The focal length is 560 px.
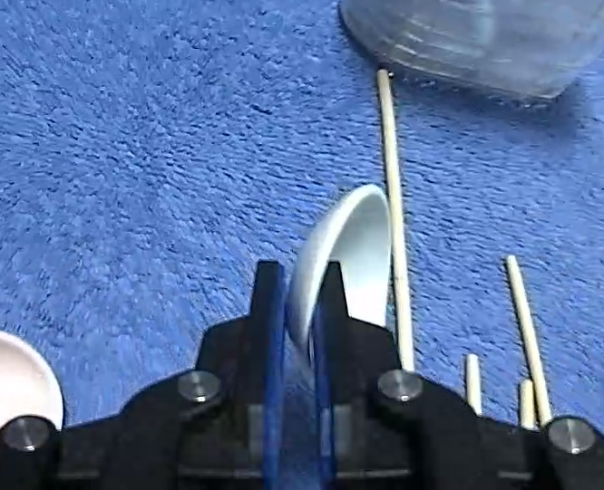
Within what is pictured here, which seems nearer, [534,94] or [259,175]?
[259,175]

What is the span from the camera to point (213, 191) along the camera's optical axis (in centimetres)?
22.0

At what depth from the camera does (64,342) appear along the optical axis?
0.182m

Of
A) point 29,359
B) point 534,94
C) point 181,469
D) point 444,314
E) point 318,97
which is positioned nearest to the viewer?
point 181,469

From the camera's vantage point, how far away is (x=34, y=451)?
6.8 cm

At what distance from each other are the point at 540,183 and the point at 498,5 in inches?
3.83

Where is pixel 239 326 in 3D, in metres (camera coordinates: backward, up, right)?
(-0.100, -0.015, -0.011)

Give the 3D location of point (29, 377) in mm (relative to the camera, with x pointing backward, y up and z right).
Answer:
(-159, -45, -85)

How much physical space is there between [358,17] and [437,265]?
0.419 feet

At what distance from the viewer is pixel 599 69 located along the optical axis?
0.326 meters

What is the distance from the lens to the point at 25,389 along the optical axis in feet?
0.519

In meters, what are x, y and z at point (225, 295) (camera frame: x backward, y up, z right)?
(-0.206, -0.019, -0.028)

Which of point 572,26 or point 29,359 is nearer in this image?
point 29,359

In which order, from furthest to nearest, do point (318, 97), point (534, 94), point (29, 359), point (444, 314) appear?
1. point (534, 94)
2. point (318, 97)
3. point (444, 314)
4. point (29, 359)

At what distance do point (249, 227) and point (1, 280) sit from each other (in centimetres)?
9.9

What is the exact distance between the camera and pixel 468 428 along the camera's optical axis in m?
0.073

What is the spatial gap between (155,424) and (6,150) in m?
0.170

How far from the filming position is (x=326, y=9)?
0.908 ft

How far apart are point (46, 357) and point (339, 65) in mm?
190

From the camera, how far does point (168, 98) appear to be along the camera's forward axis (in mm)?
230

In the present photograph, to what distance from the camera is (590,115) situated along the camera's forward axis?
305 millimetres

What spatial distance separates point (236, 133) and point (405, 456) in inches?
7.19

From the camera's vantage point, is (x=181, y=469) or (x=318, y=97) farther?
(x=318, y=97)
